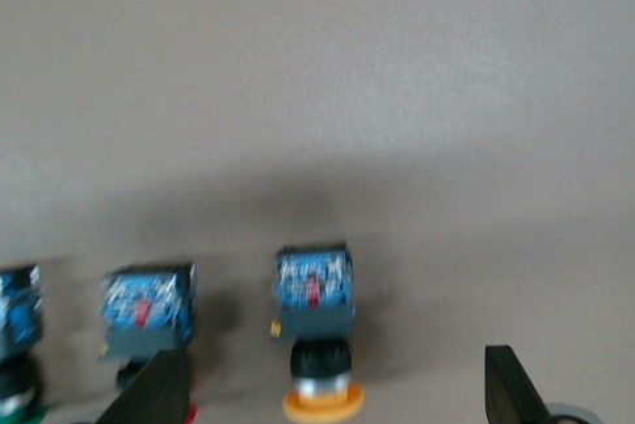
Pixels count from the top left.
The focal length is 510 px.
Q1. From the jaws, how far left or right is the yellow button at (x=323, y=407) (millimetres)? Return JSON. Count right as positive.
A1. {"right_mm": -10}

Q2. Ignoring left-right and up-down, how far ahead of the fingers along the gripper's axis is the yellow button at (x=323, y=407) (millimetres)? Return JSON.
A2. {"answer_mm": 65}

